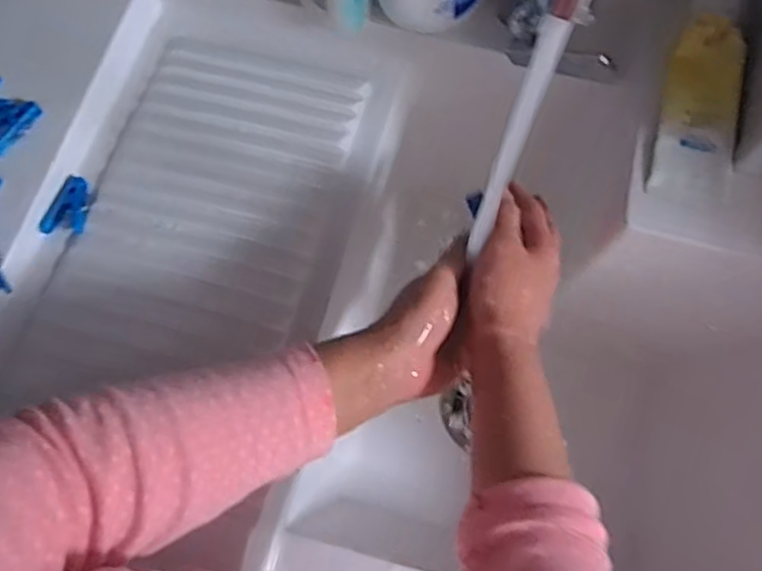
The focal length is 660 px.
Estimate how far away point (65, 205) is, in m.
0.549
